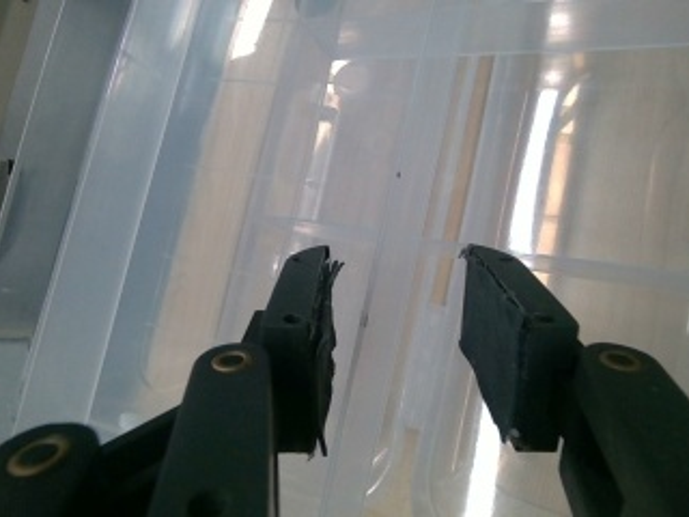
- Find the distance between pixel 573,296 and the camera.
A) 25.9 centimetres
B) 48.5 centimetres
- A)
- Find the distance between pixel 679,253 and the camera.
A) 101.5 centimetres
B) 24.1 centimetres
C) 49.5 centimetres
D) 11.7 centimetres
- B)
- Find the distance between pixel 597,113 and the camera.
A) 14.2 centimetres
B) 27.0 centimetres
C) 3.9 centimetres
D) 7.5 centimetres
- B)
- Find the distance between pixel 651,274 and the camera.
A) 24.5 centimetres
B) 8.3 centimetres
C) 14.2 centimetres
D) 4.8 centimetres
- A)
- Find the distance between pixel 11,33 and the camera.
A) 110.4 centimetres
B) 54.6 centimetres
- A)
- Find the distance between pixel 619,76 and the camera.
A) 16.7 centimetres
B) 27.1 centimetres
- B)
